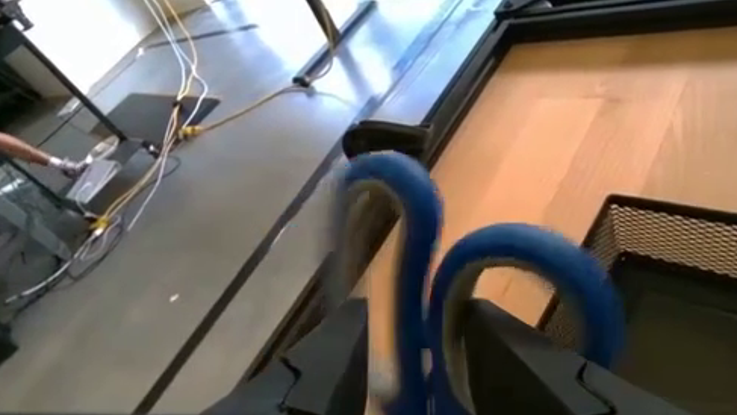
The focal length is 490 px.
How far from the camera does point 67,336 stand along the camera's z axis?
2003mm

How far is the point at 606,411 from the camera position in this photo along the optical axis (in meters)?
0.059

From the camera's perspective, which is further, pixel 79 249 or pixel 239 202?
pixel 79 249

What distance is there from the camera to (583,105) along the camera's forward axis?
0.347 m

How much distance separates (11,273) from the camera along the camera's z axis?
242.3 cm

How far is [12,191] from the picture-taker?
252.1 centimetres

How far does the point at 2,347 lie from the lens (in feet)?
6.945

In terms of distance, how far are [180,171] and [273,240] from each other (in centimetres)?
104.1

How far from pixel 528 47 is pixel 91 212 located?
9.058 feet

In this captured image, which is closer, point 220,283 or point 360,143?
point 360,143

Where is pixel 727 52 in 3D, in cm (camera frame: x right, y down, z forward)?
(23.4, -10.1, 32.0)

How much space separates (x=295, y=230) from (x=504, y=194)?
1519 mm

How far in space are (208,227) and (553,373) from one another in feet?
7.039

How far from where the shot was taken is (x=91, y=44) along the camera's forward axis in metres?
4.049

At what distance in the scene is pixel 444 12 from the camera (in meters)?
2.470

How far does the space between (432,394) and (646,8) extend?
366 mm

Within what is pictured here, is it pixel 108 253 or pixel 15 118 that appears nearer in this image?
pixel 108 253

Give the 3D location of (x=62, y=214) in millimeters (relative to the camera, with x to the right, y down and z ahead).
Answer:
(-1649, 39, 2640)

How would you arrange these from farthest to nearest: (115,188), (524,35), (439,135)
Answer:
(115,188)
(524,35)
(439,135)

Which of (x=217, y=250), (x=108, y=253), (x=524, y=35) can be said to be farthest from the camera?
(x=108, y=253)

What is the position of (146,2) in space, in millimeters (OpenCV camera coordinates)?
(-1918, -1762, 4323)

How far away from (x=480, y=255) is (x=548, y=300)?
179mm

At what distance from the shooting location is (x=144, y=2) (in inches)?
169.90
